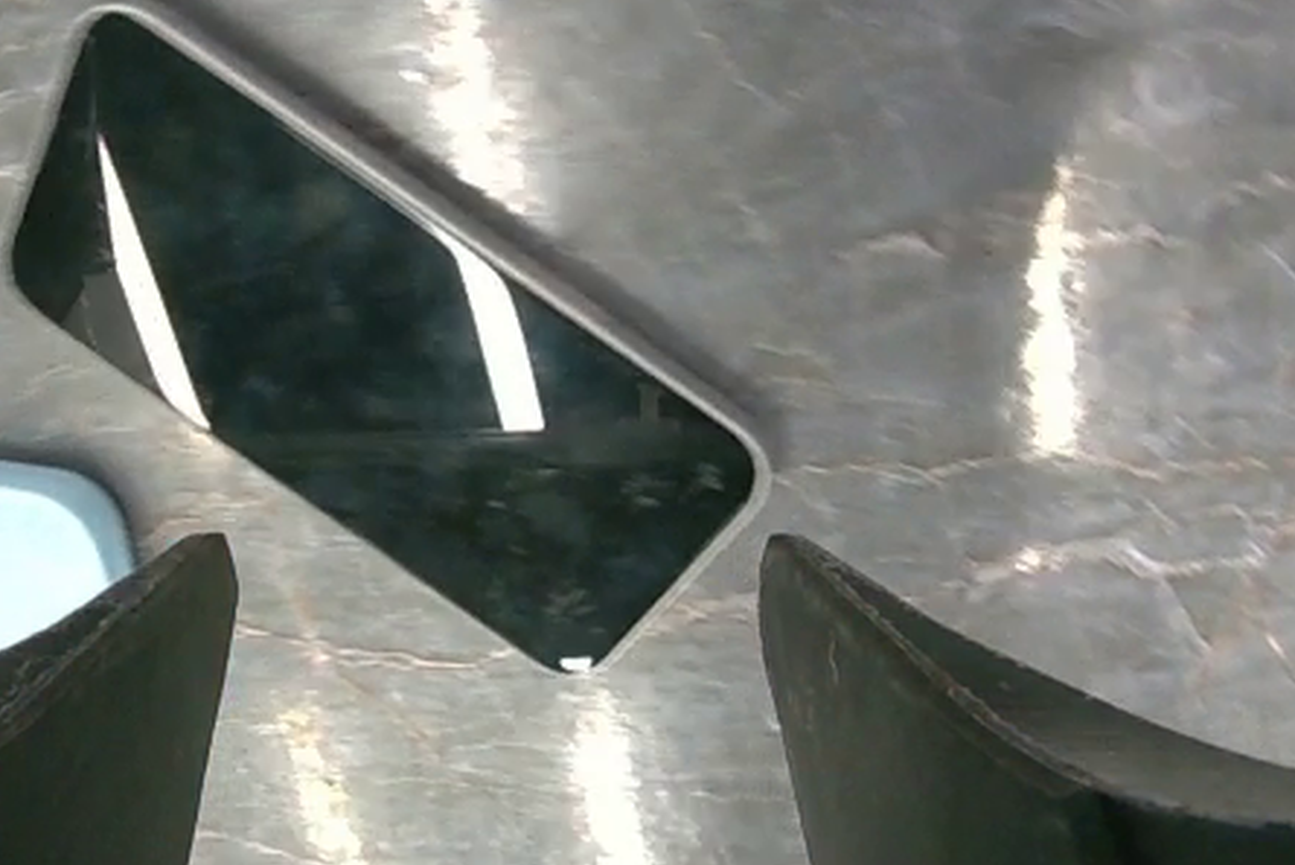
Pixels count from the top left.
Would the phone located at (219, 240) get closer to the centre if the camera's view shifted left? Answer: yes
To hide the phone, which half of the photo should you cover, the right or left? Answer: left
